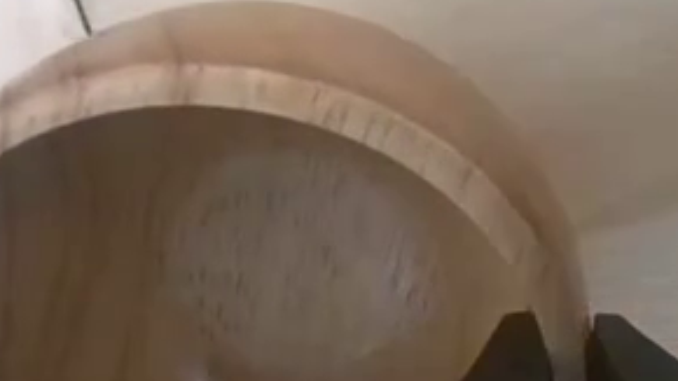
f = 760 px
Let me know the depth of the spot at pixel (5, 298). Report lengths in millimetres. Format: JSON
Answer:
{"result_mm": 126}
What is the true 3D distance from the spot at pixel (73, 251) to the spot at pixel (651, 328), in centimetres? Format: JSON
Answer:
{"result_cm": 11.7}
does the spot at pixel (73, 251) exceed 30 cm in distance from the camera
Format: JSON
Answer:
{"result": false}
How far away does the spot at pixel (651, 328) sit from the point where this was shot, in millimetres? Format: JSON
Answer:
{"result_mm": 160}
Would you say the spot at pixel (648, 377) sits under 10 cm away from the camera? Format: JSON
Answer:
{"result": true}
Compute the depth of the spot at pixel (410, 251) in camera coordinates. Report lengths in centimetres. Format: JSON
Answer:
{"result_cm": 13.3}
